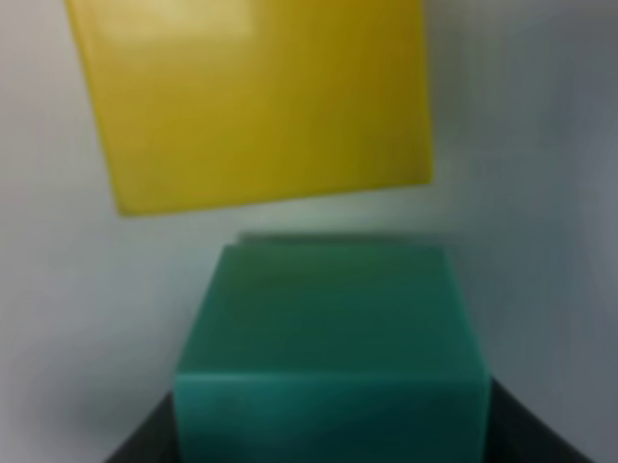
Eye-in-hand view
The camera is separated from the surface at (x=540, y=221) by 12.4 centimeters.
The distance separating the surface at (x=513, y=203) and the teal cube seen at (x=329, y=349) is roughly 5.3 centimeters.
The real-world distance between the surface at (x=540, y=221) and the surface at (x=30, y=319) is approximately 10.0 centimeters.
In camera coordinates, the teal cube seen at (x=329, y=349) has a depth of 8.9 centimeters.
From the viewpoint of this photo, the surface at (x=180, y=260) is 12.6 centimeters away.
